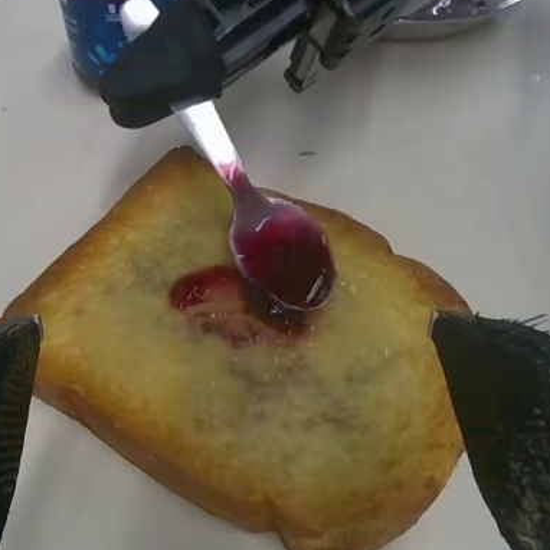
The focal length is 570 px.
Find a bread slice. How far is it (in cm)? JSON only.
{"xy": [311, 429], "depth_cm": 15.4}
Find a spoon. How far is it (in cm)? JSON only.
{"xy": [280, 248], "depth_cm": 16.7}
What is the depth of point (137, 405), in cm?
16.1
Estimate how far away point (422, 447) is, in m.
0.150
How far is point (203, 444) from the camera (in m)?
0.153
